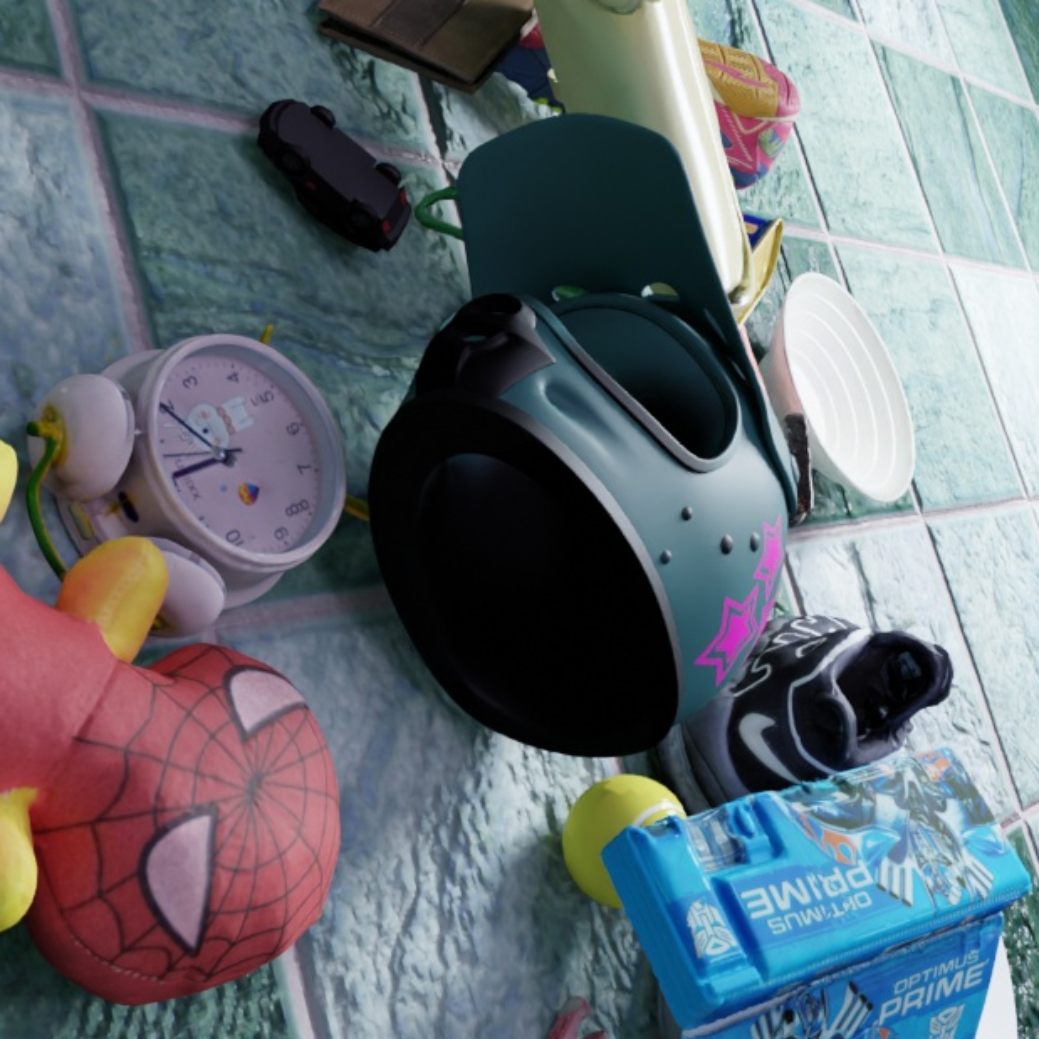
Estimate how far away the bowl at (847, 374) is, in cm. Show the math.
Endpoints: (791, 281), (897, 501)
Actual span ≈ 17.8 cm
Span in pixels = √((897 − 791)² + (501 − 281)²) = 244 px
Focal length ≈ 1540 px
Distance = focal length × actual span ÷ span in pixels = 1540 × 17.8 ÷ 244 = 112.3 cm
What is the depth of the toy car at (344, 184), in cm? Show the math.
Endpoints: (260, 114), (402, 234)
Actual span ≈ 9.5 cm
Span in pixels = √((402 − 260)² + (234 − 114)²) = 186 px
Distance = focal length × actual span ÷ span in pixels = 1540 × 9.5 ÷ 186 = 78.7 cm
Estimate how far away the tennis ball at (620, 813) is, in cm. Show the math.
Endpoints: (652, 778), (578, 887)
Actual span ≈ 6.6 cm
Span in pixels = √((652 − 578)² + (887 − 778)²) = 132 px
Distance = focal length × actual span ÷ span in pixels = 1540 × 6.6 ÷ 132 = 77.0 cm
